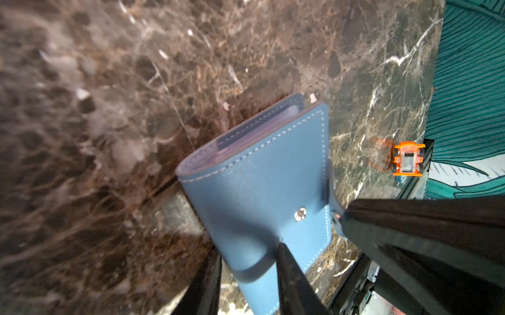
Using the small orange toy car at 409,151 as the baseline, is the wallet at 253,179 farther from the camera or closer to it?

closer

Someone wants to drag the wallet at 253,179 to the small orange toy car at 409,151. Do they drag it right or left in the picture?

right

